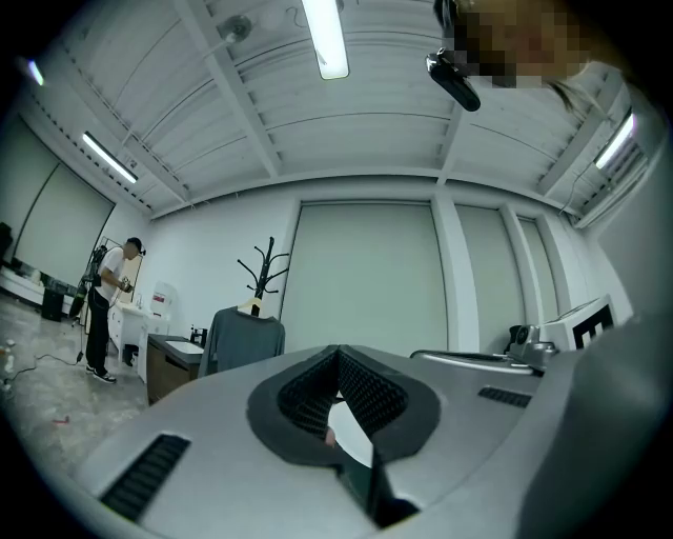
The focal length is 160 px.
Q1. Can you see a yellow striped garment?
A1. nope

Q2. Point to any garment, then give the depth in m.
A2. (247,339), 0.85 meters

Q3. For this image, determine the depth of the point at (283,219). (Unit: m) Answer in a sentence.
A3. That's 1.70 meters.

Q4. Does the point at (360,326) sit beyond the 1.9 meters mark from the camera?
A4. nope

